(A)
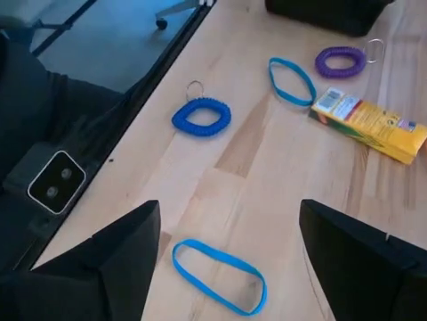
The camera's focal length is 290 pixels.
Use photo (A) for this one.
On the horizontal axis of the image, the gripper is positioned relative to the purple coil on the left.
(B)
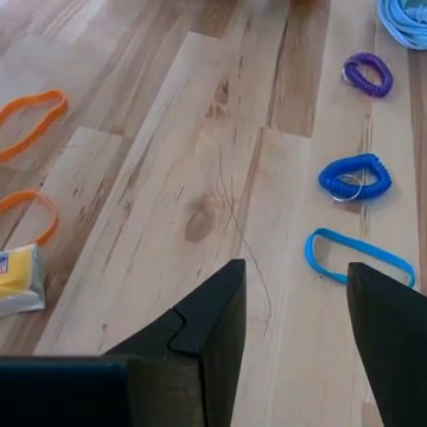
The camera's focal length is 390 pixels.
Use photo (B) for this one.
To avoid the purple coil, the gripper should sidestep left.
